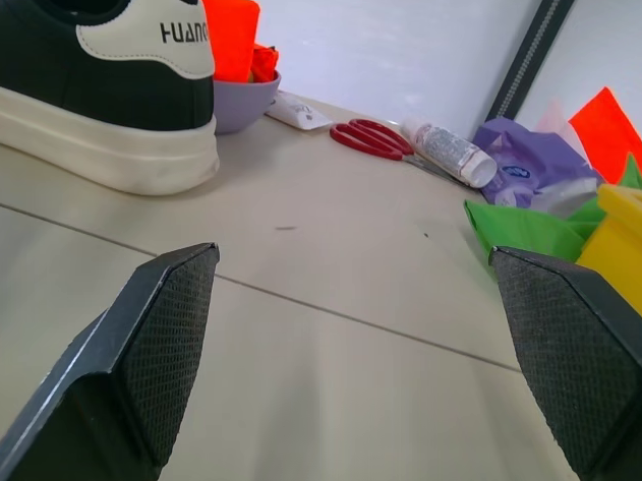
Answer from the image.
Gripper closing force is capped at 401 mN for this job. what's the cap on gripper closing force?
The closing force is capped at 401 mN.
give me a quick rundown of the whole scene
Two dark gripper fingers frame a pale tiled surface with a thin dark seam running across it. A black and white shoe is at the left, with a purple bowl holding something orange behind it. Red-handled scissors, a clear bottle, a purple packet and some green, orange and yellow items sit toward the back and right.
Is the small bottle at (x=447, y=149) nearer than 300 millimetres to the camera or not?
No
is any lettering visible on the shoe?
Yes, there are dark letters on the white patch at its heel.
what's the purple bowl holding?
There is bright orange material in the purple bowl.
